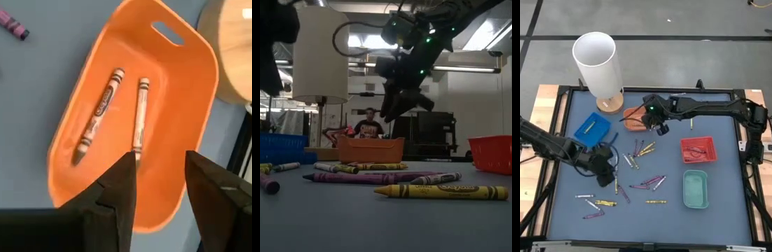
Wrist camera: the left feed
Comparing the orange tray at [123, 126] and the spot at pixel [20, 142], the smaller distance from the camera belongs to the spot at pixel [20, 142].
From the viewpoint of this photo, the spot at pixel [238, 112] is 30.4cm away.
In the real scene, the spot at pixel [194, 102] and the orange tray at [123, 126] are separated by 6.7cm, point to point.
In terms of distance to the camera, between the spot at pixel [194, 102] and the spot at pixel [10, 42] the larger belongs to the spot at pixel [194, 102].
